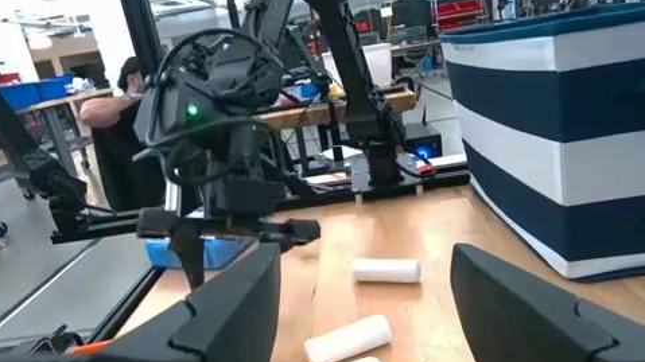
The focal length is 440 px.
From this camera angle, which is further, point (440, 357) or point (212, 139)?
point (212, 139)

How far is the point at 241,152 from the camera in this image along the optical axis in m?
0.426

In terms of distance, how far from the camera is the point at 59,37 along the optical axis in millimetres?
4967

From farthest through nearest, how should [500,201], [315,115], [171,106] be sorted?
[315,115] → [500,201] → [171,106]

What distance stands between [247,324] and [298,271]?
0.501 metres

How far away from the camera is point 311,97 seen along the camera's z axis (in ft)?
7.149

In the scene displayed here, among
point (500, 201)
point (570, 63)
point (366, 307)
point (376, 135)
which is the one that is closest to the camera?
point (570, 63)

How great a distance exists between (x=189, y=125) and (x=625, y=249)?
43.9cm

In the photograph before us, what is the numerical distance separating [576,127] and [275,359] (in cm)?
34.4

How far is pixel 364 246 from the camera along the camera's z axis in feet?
1.973

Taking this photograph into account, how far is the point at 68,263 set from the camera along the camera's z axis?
3012 mm

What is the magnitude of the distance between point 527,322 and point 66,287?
3075mm

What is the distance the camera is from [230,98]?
42.8 cm

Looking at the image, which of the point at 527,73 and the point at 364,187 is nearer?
the point at 527,73

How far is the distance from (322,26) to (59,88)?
4137mm

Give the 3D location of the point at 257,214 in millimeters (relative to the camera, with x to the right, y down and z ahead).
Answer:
(-65, 34, 441)

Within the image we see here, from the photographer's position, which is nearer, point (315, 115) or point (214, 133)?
point (214, 133)

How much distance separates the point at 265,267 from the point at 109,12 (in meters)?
5.874

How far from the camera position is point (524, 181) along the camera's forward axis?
47.3 cm

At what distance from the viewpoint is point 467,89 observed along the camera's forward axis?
570mm

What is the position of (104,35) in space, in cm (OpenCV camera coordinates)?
(-252.7, -168.6, 511.1)

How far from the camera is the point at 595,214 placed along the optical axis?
1.343 ft

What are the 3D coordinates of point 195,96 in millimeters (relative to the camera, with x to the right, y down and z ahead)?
(-118, -79, 411)
